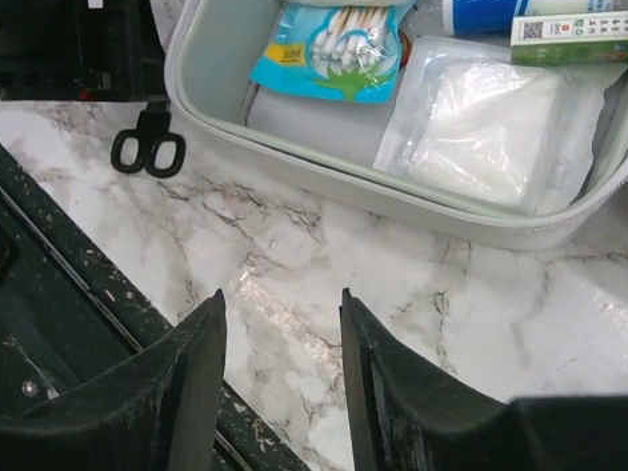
Operator: What's the 3D distance the spot at column 254, row 284 to the spot at column 239, row 94?
A: 12.0 centimeters B: 6.8 centimeters
Robot: A: 12.0 centimeters
Operator: Guess how far the spot at column 162, row 219 is from the lens.
A: 19.6 centimeters B: 36.2 centimeters
Robot: B: 36.2 centimeters
Operator: What's the range from the camera to the spot at column 514, row 280?
A: 28.0 centimeters B: 115.5 centimeters C: 13.8 centimeters D: 56.8 centimeters
Robot: A: 28.0 centimeters
Operator: depth from camera for the spot at column 592, row 23
A: 12.0 centimeters B: 24.0 centimeters
Robot: B: 24.0 centimeters
Operator: How far is the spot at column 159, row 292 from me, looking through this camera?
A: 11.8 centimeters B: 35.3 centimeters C: 20.4 centimeters D: 6.8 centimeters
Robot: B: 35.3 centimeters
Operator: Which is closest to the camera between the spot at column 172, row 95 and the spot at column 239, row 94?
A: the spot at column 172, row 95 B: the spot at column 239, row 94
Robot: A: the spot at column 172, row 95
